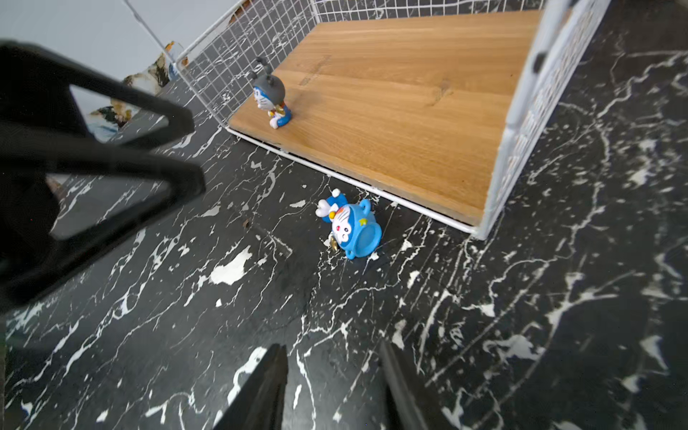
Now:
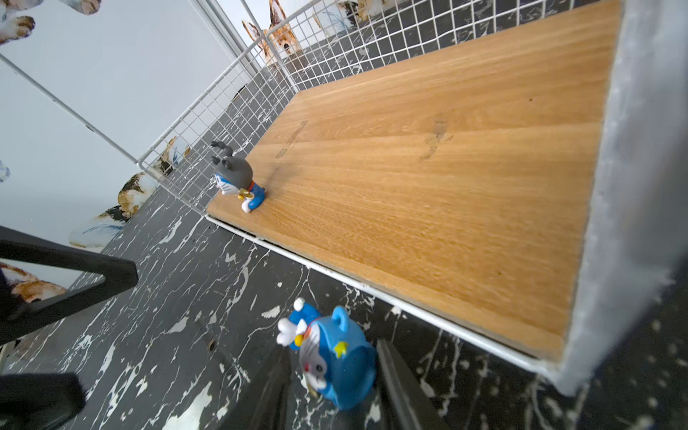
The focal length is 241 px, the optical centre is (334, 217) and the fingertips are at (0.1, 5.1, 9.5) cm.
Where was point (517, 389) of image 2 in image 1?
[458, 242]
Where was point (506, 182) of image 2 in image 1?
[481, 129]
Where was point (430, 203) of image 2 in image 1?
[428, 137]
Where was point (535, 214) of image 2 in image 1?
[492, 150]
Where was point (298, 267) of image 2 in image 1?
[320, 175]
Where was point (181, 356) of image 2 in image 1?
[219, 231]
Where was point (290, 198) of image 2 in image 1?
[316, 121]
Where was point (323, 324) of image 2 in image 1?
[353, 207]
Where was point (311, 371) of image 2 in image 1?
[340, 231]
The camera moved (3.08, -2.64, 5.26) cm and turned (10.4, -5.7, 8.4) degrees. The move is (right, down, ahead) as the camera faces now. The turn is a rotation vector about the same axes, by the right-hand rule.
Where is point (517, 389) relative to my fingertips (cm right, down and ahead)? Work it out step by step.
Match in image 1: (458, 242)
Lens distortion: small
Corrected for the turn = (458, 242) rotated by (-10.4, 5.7, -8.4) degrees = (500, 268)
Parallax in y = 268 − 389 = -121 px
Pixels from centre = 268 − 217 = 51 px
Depth = (focal length × move down − pixels from centre × move ahead) ÷ parallax = (241 × (-2.64) − 51 × 5.26) ÷ (-121) = (-636.24 − 268.26) ÷ (-121) = -904.5 ÷ (-121) = 7.5 cm
Right of the camera ≈ 5.7 cm
Down from the camera ≈ 5.0 cm
From the fingertips = (right, down, depth) − fingertips = (5.7, 5.0, 7.5) − (0.1, 5.1, 9.5) = (5.6, -0.1, -2.0) cm
If I closed now, would that point be between the fingertips? no
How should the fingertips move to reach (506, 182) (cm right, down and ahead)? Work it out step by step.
Match in image 1: (481, 129)
Lens distortion: small, but non-square pixels can throw off triangulation
Estimated depth ≈ 10.8 cm
Right of the camera = (x − centre x) × depth ÷ focal length = (506 − 334) × 10.8 ÷ 241 = 7.7 cm
Down from the camera = (y − centre y) × depth ÷ focal length = (182 − 217) × 10.8 ÷ 241 = -1.6 cm
From the fingertips = (right, down, depth) − fingertips = (7.7, -1.6, 10.8) − (0.1, 5.1, 9.5) = (7.6, -6.7, 1.3) cm
If I closed now, would that point be between the fingertips? no
